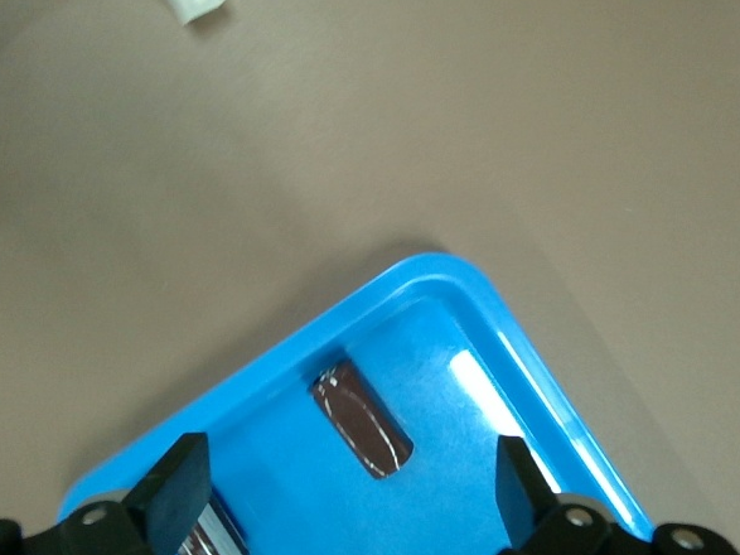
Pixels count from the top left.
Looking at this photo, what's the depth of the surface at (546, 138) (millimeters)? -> ~280 millimeters.
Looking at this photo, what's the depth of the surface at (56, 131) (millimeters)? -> ~274 millimeters.
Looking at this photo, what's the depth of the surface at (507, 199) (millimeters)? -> ~280 millimeters.
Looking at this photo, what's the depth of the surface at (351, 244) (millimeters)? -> ~279 millimeters.
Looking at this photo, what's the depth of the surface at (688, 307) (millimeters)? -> ~284 millimeters.
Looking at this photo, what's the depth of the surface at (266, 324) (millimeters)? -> ~279 millimeters.
